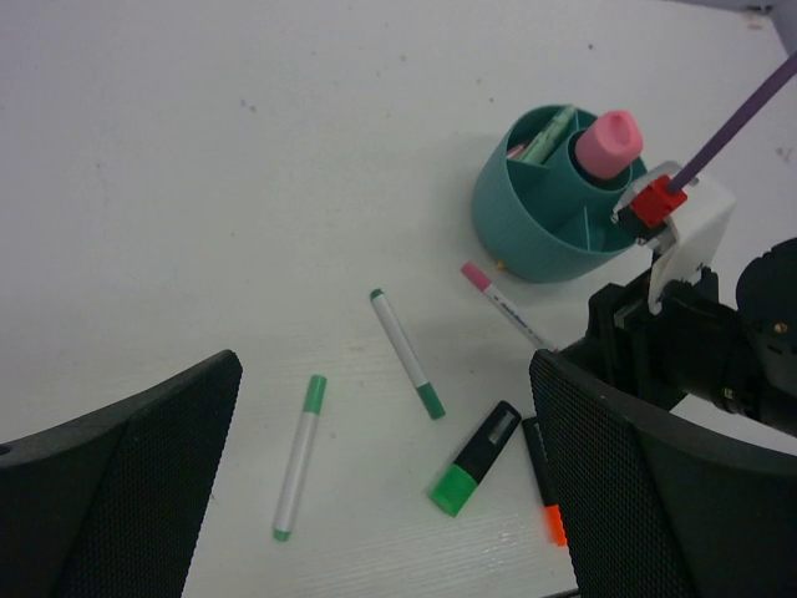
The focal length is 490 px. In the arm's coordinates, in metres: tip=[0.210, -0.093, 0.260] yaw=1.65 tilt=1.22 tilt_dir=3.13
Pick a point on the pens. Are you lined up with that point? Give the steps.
Pens: at (300, 455)
Where the gripper would land if lowered straight down: (312, 448)
Gap right in the picture ≈ -0.008 m
Gap up in the picture ≈ -0.005 m
Picture right, in the arm's axes = (cos(yaw), sin(yaw)) = (cos(1.65), sin(1.65)) = (-0.079, 0.997)
Picture up, in the arm's axes = (-sin(yaw), cos(yaw)) = (-0.997, -0.079)
Move = gap right × picture right + gap up × picture up = -0.008 × (-0.079, 0.997) + (-0.005) × (-0.997, -0.079) = (0.006, -0.008) m
Goal = tip + move = (0.210, -0.093) + (0.006, -0.008) = (0.216, -0.101) m
Distance to move = √(0.006² + (-0.008)²) = 0.010 m
Lined up (within 0.02 m)? 0.010 < 0.02, so yes
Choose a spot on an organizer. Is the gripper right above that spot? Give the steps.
Organizer: at (534, 231)
Where the gripper would land if lowered straight down: (312, 448)
Gap right in the picture ≈ 0.160 m
Gap up in the picture ≈ 0.165 m
Picture right, in the arm's axes = (cos(yaw), sin(yaw)) = (cos(1.65), sin(1.65)) = (-0.079, 0.997)
Picture up, in the arm's axes = (-sin(yaw), cos(yaw)) = (-0.997, -0.079)
Move = gap right × picture right + gap up × picture up = 0.160 × (-0.079, 0.997) + 0.165 × (-0.997, -0.079) = (-0.177, 0.146) m
Goal = tip + move = (0.210, -0.093) + (-0.177, 0.146) = (0.033, 0.053) m
Distance to move = √((-0.177)² + 0.146²) = 0.229 m
Lined up (within 0.02 m)? 0.229 ≥ 0.02, so no
